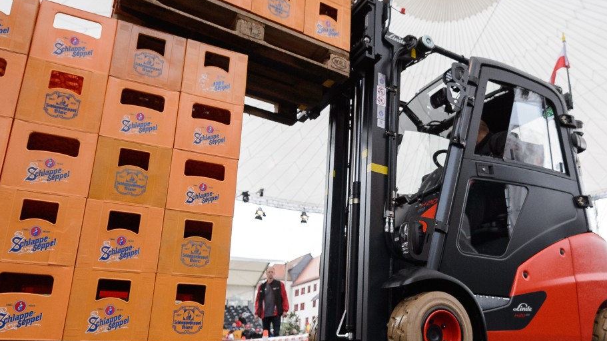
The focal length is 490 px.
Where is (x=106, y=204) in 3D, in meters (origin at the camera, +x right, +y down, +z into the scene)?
(-1.27, 0.24, 3.50)

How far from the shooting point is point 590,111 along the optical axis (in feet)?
70.2

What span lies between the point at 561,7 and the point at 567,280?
17.0 m

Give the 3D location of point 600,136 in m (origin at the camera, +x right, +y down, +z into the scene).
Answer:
(14.33, -1.65, 22.09)

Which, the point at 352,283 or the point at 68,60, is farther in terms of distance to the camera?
the point at 352,283

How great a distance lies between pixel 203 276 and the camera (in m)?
3.59

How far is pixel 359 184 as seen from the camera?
15.3 ft

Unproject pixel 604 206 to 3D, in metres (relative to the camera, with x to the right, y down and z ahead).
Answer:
(16.82, 2.01, 25.24)

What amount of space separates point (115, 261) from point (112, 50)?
1.53m

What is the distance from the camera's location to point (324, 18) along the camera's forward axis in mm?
4654

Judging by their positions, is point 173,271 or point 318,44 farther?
point 318,44

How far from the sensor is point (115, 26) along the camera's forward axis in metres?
3.92

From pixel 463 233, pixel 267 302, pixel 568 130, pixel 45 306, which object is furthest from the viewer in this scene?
pixel 267 302

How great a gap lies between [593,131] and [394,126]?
71.7ft

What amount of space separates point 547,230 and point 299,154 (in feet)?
66.1

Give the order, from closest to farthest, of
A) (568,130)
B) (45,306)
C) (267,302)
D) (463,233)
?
1. (45,306)
2. (463,233)
3. (568,130)
4. (267,302)

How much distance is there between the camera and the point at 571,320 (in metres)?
4.27

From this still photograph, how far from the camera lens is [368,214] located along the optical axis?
14.4 feet

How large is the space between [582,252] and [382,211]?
212cm

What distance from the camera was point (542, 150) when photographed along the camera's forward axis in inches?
190

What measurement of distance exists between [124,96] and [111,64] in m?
0.32

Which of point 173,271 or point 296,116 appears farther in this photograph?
point 296,116

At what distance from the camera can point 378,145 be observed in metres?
4.57
